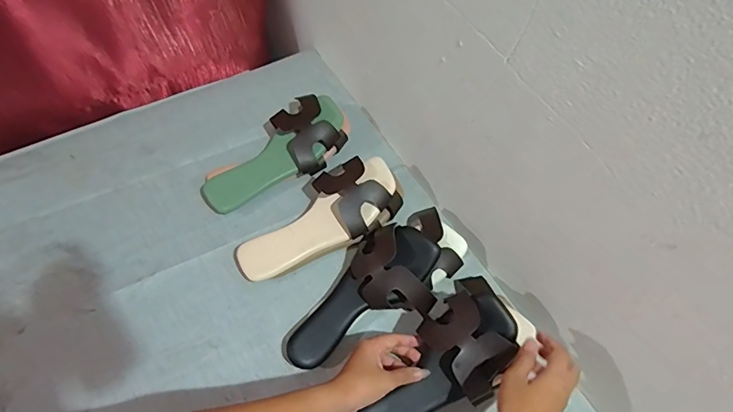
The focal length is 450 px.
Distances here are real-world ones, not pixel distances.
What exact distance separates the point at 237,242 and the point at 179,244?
7.9cm

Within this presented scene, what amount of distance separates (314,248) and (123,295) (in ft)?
0.831

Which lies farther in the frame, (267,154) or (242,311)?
(267,154)

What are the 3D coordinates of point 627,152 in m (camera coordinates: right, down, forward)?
(0.217, -0.044, 0.405)

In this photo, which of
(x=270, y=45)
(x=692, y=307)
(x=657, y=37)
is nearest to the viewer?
(x=657, y=37)

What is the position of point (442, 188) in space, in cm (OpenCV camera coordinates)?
(10.9, -2.6, 68.6)

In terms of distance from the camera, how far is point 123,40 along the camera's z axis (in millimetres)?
690

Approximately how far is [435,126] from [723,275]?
37.0 centimetres

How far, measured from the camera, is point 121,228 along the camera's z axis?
596mm

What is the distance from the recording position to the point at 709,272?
1.267 feet

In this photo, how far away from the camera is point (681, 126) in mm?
358

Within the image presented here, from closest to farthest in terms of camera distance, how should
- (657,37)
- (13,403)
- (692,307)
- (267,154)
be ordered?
1. (657,37)
2. (692,307)
3. (13,403)
4. (267,154)

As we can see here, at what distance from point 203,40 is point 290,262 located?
42.6 cm

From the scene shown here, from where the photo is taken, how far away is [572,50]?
40.4cm

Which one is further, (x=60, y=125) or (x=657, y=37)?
(x=60, y=125)

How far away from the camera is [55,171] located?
603 millimetres

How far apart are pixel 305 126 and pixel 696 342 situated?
512 millimetres

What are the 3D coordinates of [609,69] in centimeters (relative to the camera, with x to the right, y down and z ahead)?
(19.1, -10.8, 38.5)

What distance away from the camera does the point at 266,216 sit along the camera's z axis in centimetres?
64.1

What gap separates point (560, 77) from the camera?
42.6 centimetres

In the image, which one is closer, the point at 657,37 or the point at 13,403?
the point at 657,37

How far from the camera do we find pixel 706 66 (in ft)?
1.082

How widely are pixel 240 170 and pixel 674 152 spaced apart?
1.651 ft
